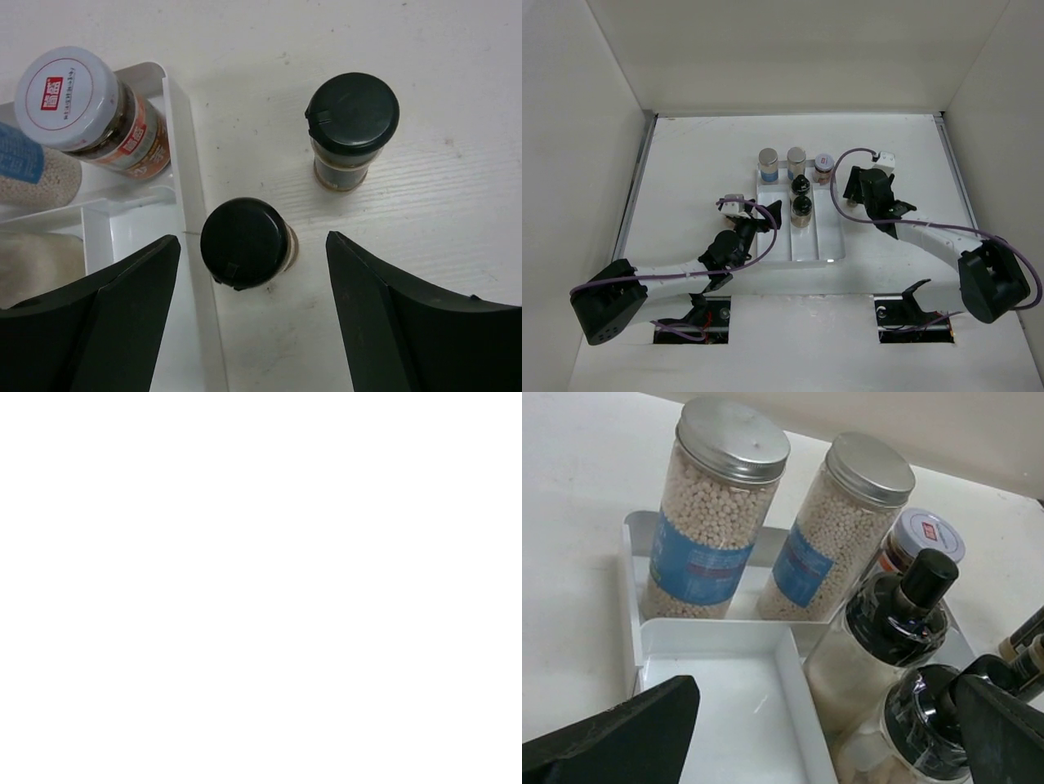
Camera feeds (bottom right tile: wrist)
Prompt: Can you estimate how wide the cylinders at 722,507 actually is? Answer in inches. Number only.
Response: 2.2

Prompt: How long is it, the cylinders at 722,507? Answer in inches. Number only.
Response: 5.2

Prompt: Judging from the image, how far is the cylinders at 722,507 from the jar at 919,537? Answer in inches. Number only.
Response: 6.7

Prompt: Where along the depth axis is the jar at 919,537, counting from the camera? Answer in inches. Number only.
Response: 14.3

